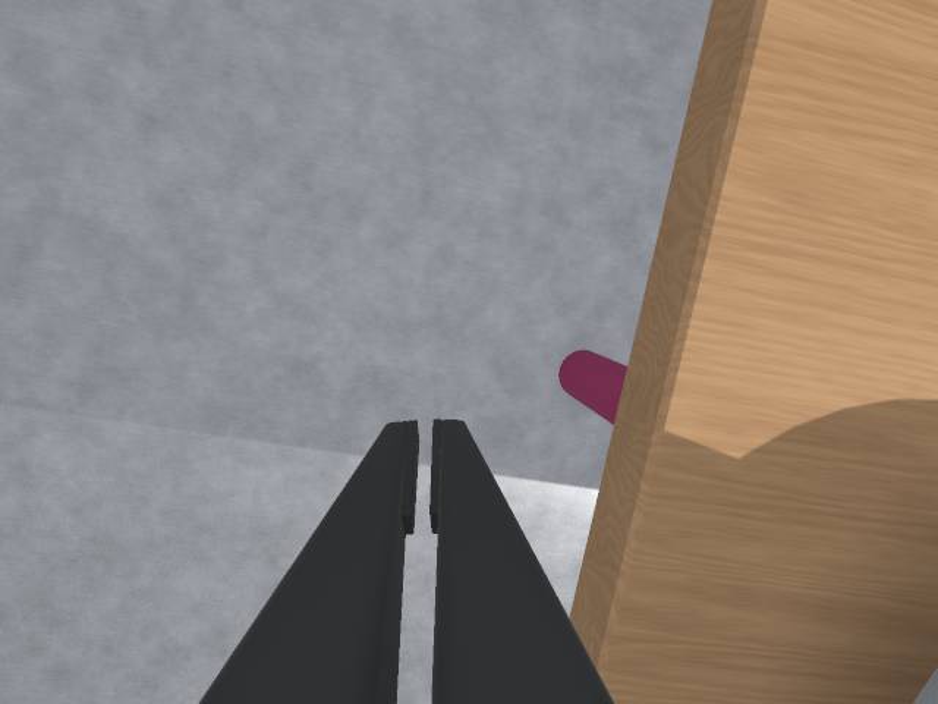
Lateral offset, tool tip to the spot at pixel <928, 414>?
right: 5.9 inches

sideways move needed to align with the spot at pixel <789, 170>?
right: 3.8 inches

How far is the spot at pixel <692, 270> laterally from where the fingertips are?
right: 2.8 inches

